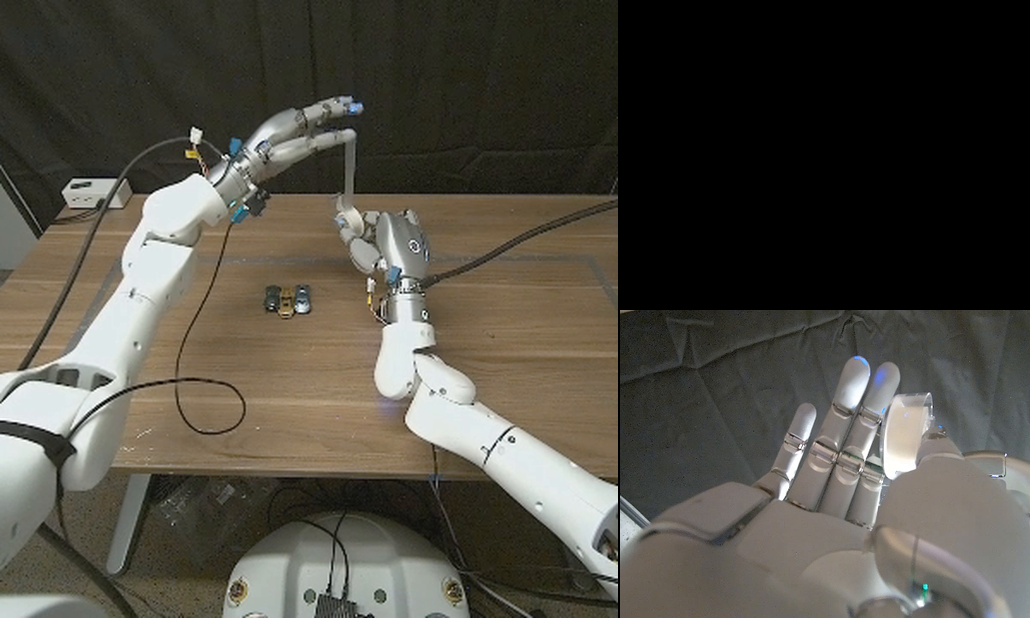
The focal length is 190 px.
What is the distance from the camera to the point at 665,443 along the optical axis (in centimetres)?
55.8

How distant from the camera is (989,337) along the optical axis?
48.2 centimetres

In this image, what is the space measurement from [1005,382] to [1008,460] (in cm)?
53.6

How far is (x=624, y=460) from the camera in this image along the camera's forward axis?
567 mm

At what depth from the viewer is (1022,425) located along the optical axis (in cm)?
58.4

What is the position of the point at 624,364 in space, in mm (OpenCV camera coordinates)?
(-446, -204, 476)

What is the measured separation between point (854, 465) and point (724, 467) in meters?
0.58

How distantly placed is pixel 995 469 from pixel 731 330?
55.9cm

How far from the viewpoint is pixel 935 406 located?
55.0 centimetres

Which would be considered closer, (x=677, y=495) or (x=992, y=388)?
(x=992, y=388)

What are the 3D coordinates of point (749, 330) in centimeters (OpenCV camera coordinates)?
(-17.1, -28.4, 46.6)

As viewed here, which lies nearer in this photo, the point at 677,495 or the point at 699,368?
the point at 699,368

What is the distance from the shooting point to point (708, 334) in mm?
464

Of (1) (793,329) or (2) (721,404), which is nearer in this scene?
(1) (793,329)

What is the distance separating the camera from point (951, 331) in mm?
475

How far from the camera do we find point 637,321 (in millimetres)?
446

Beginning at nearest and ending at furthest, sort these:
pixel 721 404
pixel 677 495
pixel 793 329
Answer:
pixel 793 329 → pixel 721 404 → pixel 677 495

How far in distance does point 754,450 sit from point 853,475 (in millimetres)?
519

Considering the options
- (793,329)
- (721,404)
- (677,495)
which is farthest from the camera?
(677,495)

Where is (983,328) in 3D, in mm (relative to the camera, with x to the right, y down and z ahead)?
(418, -329, 474)

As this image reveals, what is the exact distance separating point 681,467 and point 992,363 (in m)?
0.94

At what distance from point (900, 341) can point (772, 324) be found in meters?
0.32

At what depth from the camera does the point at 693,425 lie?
0.54 meters
